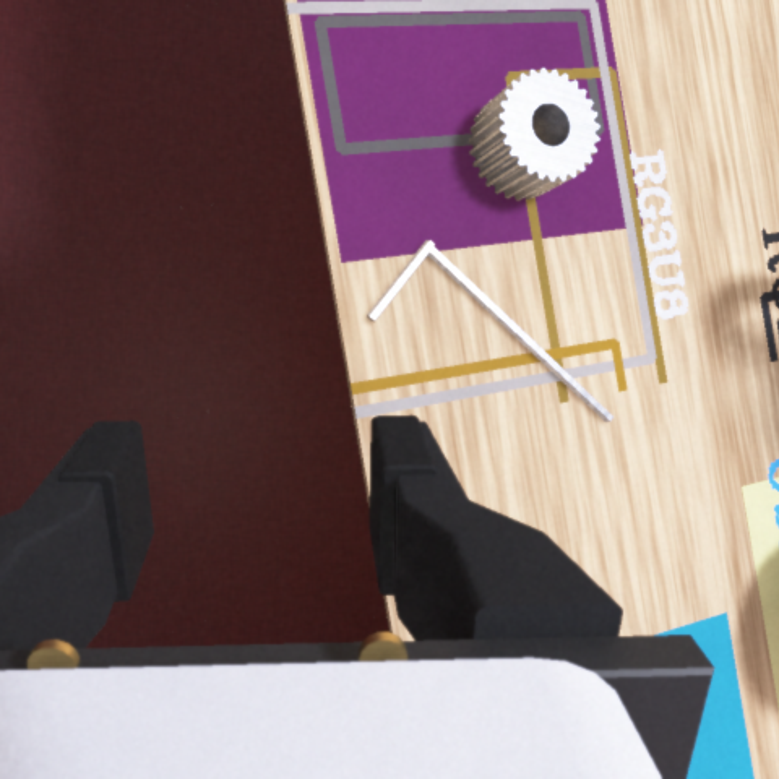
**Left or right of the claw is the gear at (516, 145)? Answer in JSON.**
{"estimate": "right"}

**Left or right of the claw is the hex key at (492, 310)? Answer in JSON.**
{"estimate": "right"}

**Left or right of the claw is the surface at (684, 262)? Answer in JSON.**
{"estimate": "right"}

